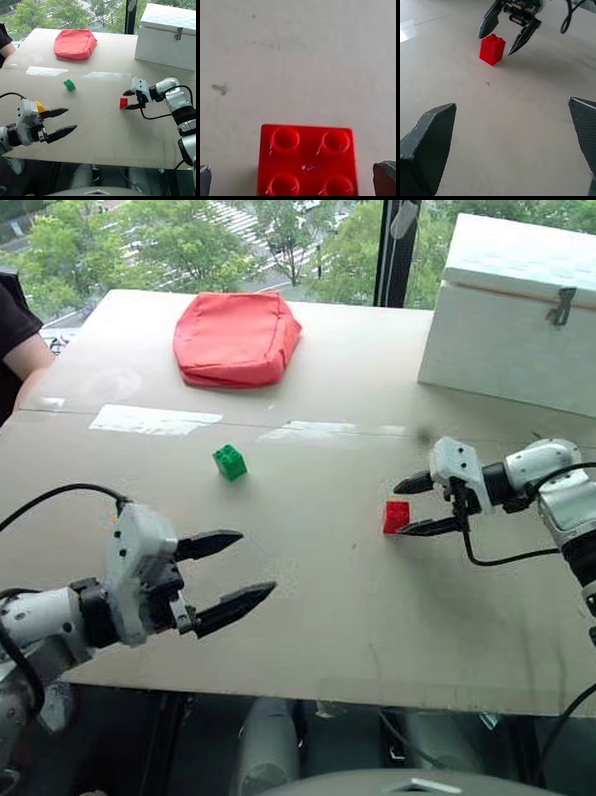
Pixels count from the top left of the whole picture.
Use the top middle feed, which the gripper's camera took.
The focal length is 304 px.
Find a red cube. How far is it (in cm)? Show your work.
Pixel: (307, 179)
Edge pixels: (257, 179), (357, 185)
Span in the image = √((357 - 257)² + (185 - 179)²) = 100 px
Physical span ≈ 3.1 cm
Distance = focal length · physical span / span in the image = 304 · 3.1 / 100 = 9.4 cm
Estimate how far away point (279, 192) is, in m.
0.092
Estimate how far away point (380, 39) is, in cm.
16.3
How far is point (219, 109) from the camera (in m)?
0.138
